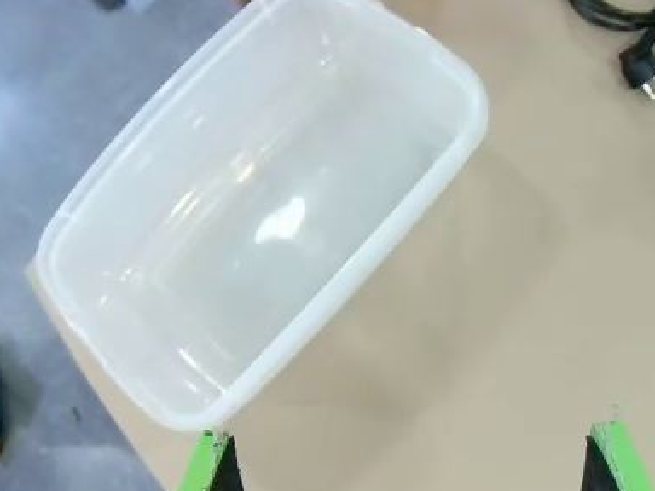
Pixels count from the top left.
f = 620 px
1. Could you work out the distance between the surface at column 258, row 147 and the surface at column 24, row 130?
61.4 inches
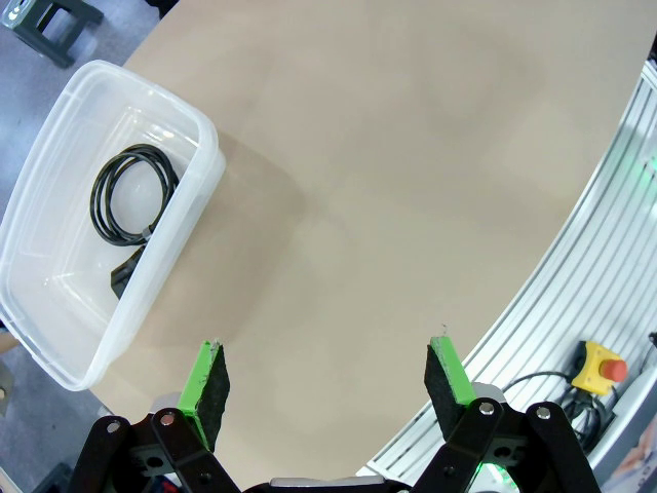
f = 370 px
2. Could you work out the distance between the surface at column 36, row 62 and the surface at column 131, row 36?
26.9 inches
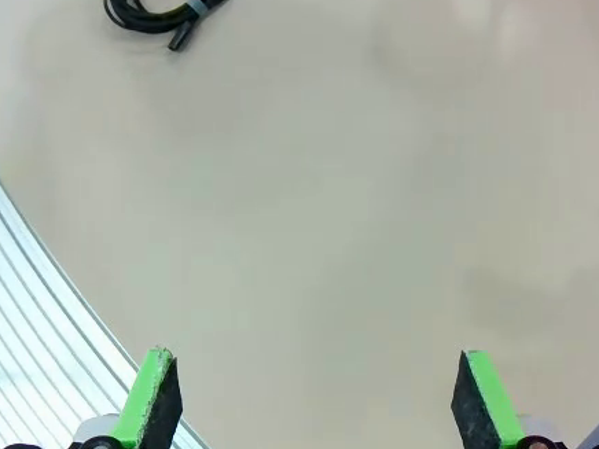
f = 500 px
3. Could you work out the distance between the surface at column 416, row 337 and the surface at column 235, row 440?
7.4 inches
